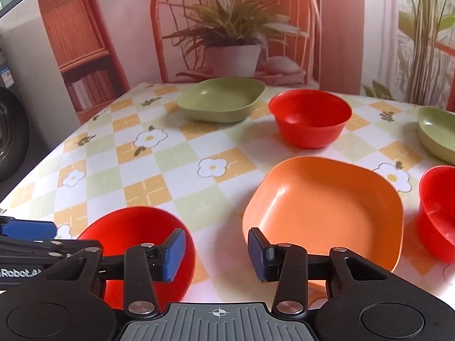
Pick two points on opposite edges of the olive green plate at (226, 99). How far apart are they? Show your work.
True size ~ 15.0 cm
Edges: (176, 100), (258, 100)
Size in the image = 258 - 176 = 82 px
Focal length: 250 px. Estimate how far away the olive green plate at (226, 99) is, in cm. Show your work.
Distance from the camera = focal length * true size / size in the image = 250 * 15.0 / 82 = 45.7 cm
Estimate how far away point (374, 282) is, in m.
0.060
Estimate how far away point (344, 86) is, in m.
0.577
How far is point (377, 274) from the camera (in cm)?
6.6
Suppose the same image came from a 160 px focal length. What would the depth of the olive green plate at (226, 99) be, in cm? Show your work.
Distance from the camera = focal length * true size / size in the image = 160 * 15.0 / 82 = 29.3 cm
